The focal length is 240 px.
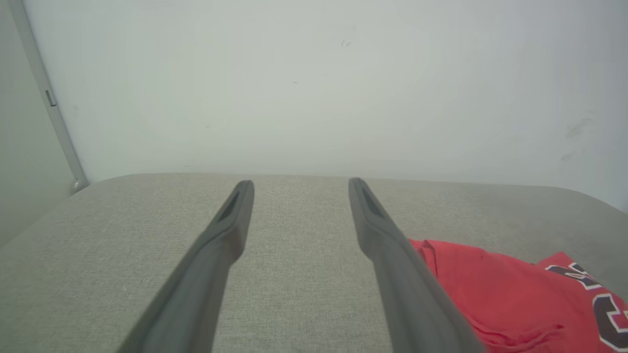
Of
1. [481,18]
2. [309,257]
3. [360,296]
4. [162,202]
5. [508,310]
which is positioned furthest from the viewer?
[481,18]

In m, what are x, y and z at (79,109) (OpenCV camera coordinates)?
(-0.559, -0.143, 0.551)

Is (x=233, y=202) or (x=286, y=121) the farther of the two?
(x=286, y=121)

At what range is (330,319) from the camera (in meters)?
0.22

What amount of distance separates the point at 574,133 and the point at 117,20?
121.3 centimetres

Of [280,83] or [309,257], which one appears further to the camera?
[280,83]

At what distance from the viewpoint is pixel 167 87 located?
544mm

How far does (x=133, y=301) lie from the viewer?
0.22 meters

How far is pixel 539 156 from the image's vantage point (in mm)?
699

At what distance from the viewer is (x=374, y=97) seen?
58.3 cm

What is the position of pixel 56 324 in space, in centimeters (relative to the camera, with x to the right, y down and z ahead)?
(-22.7, 13.8, 19.5)

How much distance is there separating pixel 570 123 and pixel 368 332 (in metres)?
0.87

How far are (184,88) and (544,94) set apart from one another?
3.011 feet

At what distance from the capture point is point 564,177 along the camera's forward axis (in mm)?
743

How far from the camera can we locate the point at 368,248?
80 millimetres

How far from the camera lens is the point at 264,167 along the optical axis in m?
0.65

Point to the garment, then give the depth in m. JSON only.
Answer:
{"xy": [510, 294], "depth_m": 0.203}

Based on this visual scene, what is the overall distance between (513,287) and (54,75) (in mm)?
883
